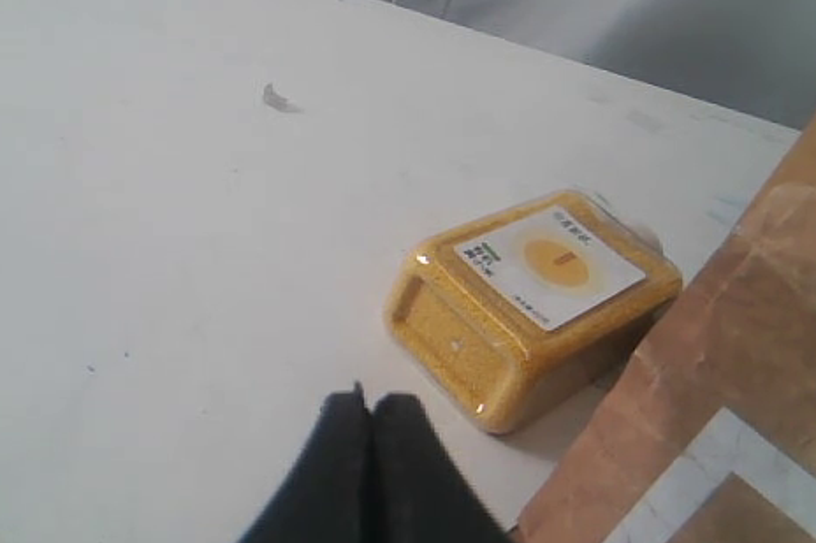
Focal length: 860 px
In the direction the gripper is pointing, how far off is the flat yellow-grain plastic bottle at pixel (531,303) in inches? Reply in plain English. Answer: 9.3 in more.
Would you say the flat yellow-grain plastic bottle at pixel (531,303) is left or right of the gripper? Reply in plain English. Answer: Right, judging by the image.
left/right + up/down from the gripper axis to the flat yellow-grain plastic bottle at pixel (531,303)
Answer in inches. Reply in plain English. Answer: Shift 2.8 in right and 3.6 in down.
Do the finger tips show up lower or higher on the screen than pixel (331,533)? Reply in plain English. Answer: The finger tips are higher in the picture.
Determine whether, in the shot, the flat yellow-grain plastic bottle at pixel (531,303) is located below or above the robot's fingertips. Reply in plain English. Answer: The flat yellow-grain plastic bottle at pixel (531,303) appears above the robot's fingertips in the shot.
